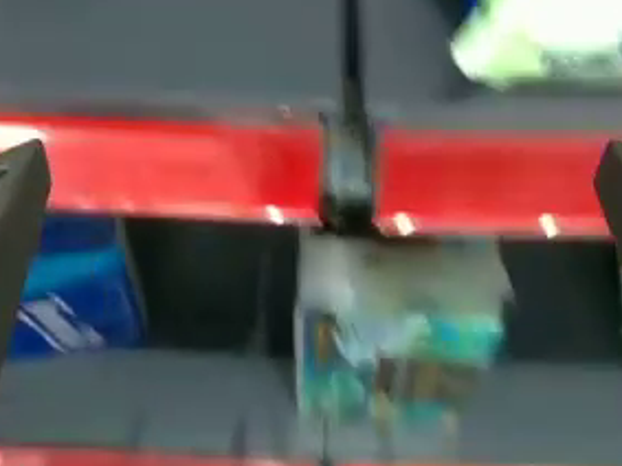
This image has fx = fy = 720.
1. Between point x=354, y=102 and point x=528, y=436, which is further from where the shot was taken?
point x=528, y=436
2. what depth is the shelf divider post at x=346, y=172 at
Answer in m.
0.282
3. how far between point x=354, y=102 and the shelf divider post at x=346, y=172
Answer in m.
0.028
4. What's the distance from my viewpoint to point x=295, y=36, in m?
0.297
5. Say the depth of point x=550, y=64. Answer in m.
0.272
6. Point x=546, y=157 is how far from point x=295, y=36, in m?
0.111
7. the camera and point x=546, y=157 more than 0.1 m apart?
Yes.
